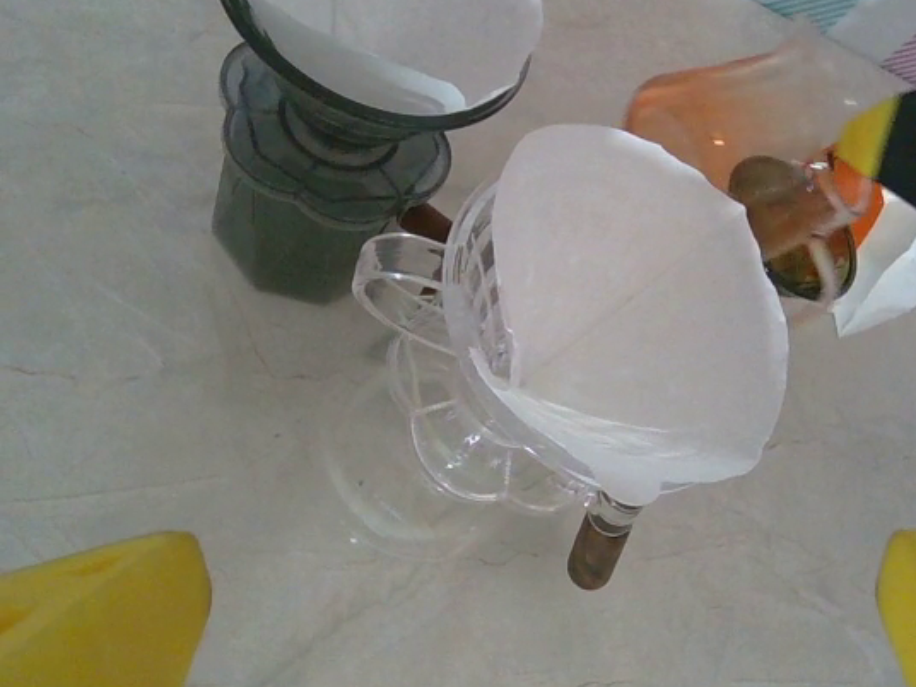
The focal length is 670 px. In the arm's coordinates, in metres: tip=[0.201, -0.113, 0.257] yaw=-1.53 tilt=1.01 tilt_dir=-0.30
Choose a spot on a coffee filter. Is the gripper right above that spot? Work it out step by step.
Coffee filter: pixel (633, 305)
Spot straight below the gripper: (271, 625)
Gap right in the image ≈ 0.063 m
Gap up in the image ≈ 0.083 m
Image right, in the arm's axes = (cos(yaw), sin(yaw)) = (cos(-1.53), sin(-1.53)) = (0.041, -0.999)
Image up, in the arm's axes = (-sin(yaw), cos(yaw)) = (0.999, 0.041)
Move = gap right * image right + gap up * image up = 0.063 * (0.041, -0.999) + 0.083 * (0.999, 0.041) = (0.086, -0.060) m
Target = tip + move = (0.201, -0.113) + (0.086, -0.060) = (0.287, -0.173) m
Length of the move = sqrt(0.086^2 + (-0.060)^2) = 0.105 m
Lined up (within 0.02 m)? 0.105 >= 0.02, so no
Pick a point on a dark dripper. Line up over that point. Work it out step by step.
Dark dripper: pixel (317, 193)
Spot straight below the gripper: (271, 625)
Gap right in the image ≈ -0.023 m (measured in the arm's xy plane; from this camera angle, the point appears right of the landing spot)
Gap up in the image ≈ 0.151 m
Image right, in the arm's axes = (cos(yaw), sin(yaw)) = (cos(-1.53), sin(-1.53)) = (0.041, -0.999)
Image up, in the arm's axes = (-sin(yaw), cos(yaw)) = (0.999, 0.041)
Move = gap right * image right + gap up * image up = -0.023 * (0.041, -0.999) + 0.151 * (0.999, 0.041) = (0.150, 0.029) m
Target = tip + move = (0.201, -0.113) + (0.150, 0.029) = (0.351, -0.084) m
Length of the move = sqrt(0.150^2 + 0.029^2) = 0.153 m
Lined up before moving (within 0.02 m)? 0.153 >= 0.02, so no
